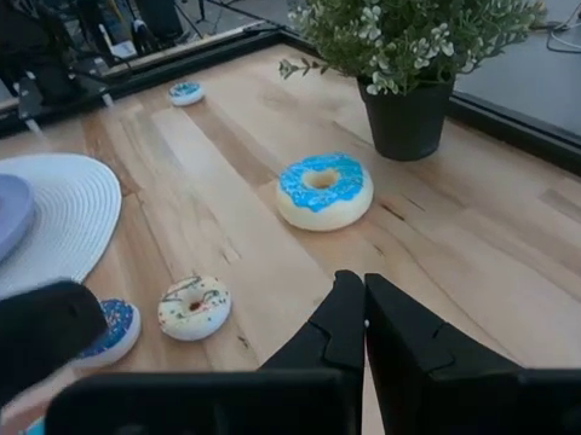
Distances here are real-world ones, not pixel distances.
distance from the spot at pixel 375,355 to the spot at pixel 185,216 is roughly 30.7 centimetres
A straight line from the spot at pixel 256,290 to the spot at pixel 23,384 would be 17.7 centimetres long.
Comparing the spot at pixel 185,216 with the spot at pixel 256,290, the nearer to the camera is the spot at pixel 256,290.
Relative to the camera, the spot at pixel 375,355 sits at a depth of 8.7 centimetres.
